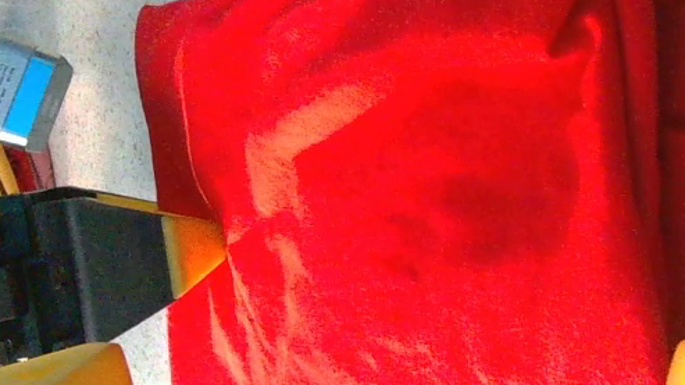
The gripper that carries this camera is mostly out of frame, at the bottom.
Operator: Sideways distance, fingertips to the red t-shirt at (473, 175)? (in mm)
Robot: 22mm right
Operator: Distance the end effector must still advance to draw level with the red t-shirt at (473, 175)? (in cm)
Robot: 7.2cm
